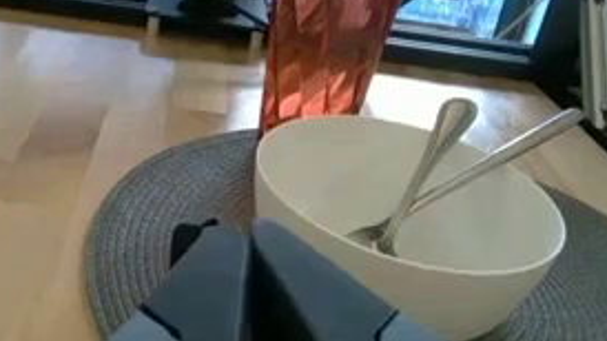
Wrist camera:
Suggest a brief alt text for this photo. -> Gripper near a pale bowl on a grey placemat
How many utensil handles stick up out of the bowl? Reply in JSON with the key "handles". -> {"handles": 2}
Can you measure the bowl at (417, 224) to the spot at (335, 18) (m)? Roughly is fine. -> 0.14 meters.
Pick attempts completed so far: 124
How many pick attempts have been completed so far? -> So far, 124 pick attempts have been completed.
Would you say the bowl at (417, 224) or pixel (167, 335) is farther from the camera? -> The bowl at (417, 224).
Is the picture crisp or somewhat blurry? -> Somewhat blurry
